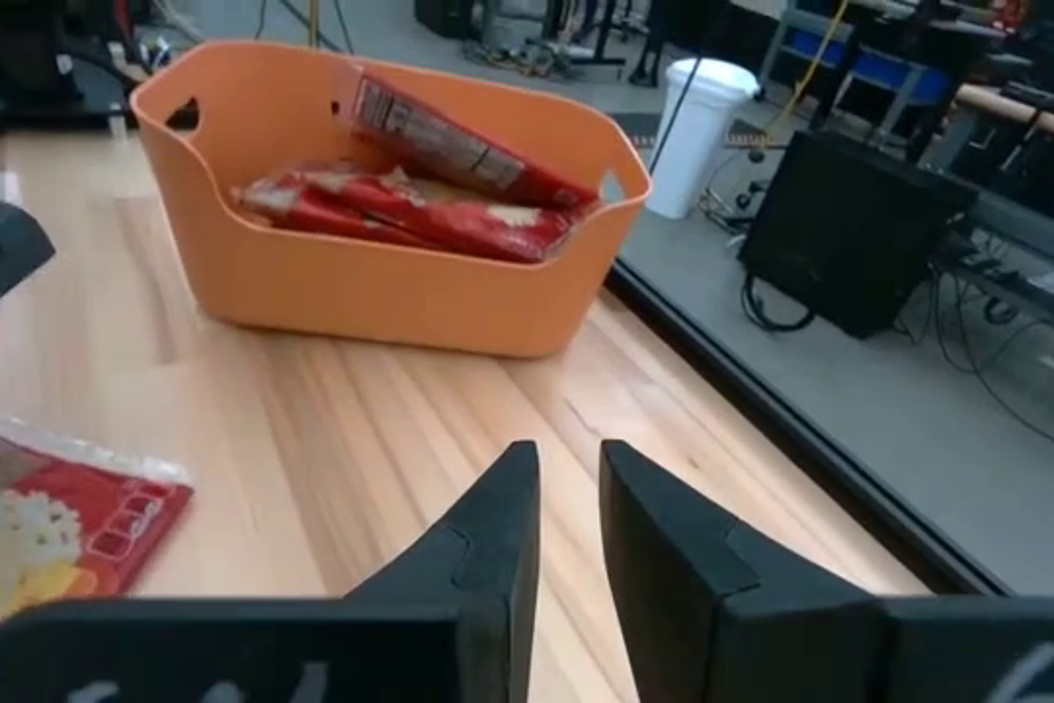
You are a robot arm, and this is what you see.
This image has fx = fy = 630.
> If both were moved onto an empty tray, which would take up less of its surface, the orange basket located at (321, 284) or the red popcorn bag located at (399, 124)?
the red popcorn bag
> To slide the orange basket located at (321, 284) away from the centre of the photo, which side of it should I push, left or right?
right
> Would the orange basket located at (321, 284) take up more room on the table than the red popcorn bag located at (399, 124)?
yes
